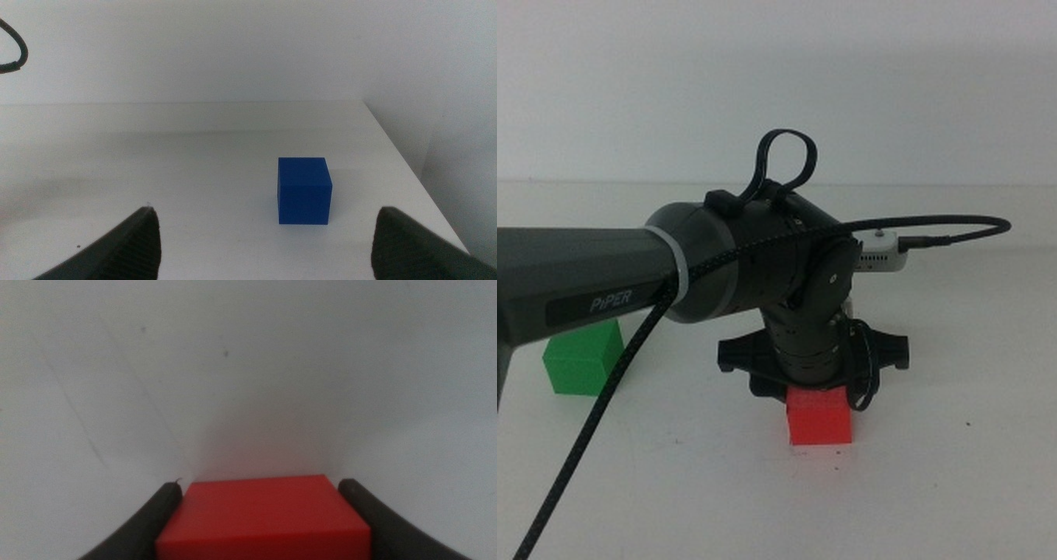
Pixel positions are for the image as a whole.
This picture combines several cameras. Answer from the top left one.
What's the distance from my viewpoint to the blue cube at column 303, row 191 (m)? 0.333 m
how much left or right till im lined up with the blue cube at column 303, row 191
I need it in m. 0.045 m right
